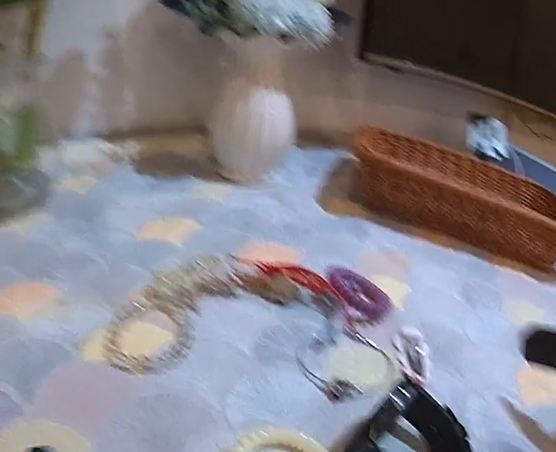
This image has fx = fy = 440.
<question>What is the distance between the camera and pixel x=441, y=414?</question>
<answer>20.1 cm.</answer>
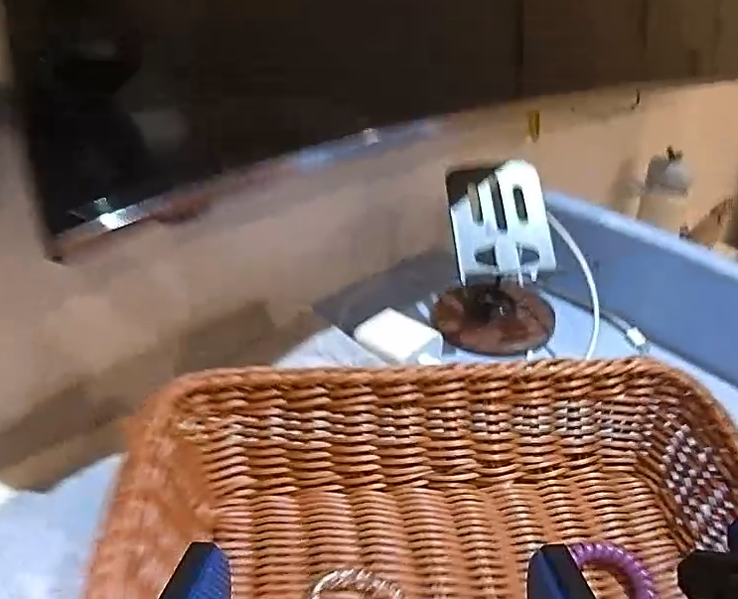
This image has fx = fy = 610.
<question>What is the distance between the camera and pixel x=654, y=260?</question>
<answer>42.0 cm.</answer>
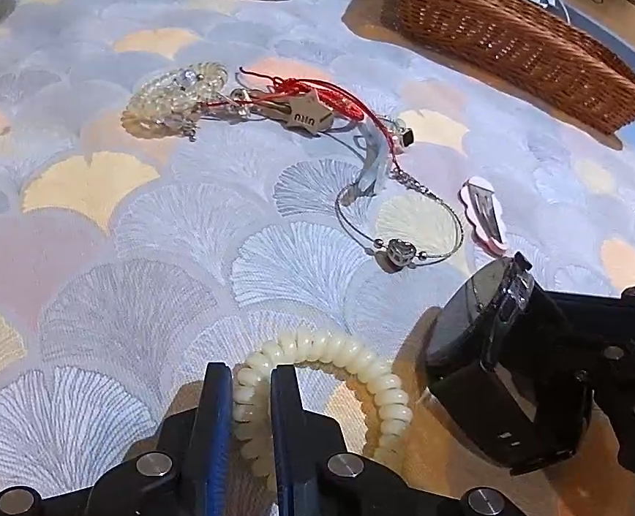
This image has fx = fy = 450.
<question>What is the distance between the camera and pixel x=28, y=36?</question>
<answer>24.2 cm.</answer>
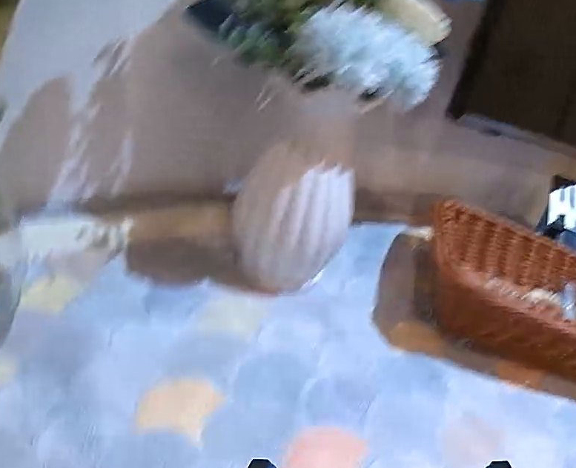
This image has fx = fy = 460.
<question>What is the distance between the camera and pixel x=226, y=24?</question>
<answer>28.1 cm.</answer>
